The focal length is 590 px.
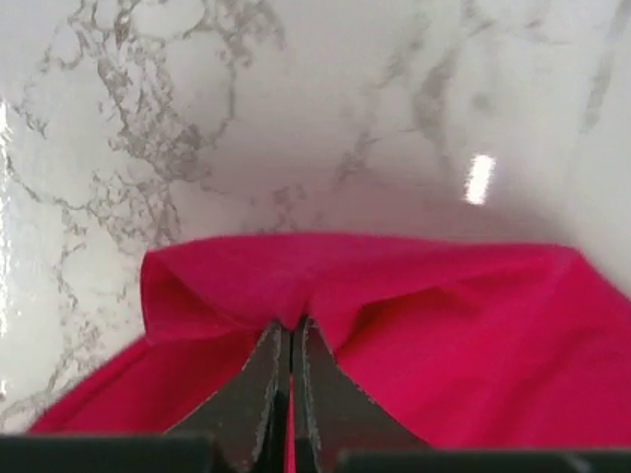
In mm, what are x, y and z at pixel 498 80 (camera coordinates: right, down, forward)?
(68, -59, 225)

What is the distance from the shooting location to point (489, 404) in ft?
0.872

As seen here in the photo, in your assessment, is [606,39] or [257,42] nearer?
[257,42]

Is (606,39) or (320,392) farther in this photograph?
(606,39)

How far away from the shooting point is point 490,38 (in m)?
0.219

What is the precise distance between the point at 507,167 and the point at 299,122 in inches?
3.47

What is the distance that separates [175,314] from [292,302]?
0.052m

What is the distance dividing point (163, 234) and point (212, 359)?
49mm

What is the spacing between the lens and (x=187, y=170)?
7.92 inches

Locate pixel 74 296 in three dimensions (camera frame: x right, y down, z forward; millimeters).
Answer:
(-84, 21, 203)

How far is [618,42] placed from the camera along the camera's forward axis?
23.5 centimetres

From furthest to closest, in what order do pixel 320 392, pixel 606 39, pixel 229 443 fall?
pixel 606 39 > pixel 320 392 > pixel 229 443

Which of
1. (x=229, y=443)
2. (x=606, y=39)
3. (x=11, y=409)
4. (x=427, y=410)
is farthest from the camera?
(x=427, y=410)

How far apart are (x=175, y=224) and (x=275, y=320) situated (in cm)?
7.0

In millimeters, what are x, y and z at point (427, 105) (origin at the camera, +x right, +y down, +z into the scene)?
(41, -48, 220)

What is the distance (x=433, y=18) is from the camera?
210 millimetres

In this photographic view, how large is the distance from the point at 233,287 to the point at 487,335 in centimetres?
12.6

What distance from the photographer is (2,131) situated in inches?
7.11

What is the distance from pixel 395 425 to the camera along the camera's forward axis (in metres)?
0.083

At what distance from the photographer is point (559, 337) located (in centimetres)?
26.6

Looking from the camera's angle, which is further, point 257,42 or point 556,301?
point 556,301

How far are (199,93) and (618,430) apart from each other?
0.807 feet

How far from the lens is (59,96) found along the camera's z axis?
0.599 ft
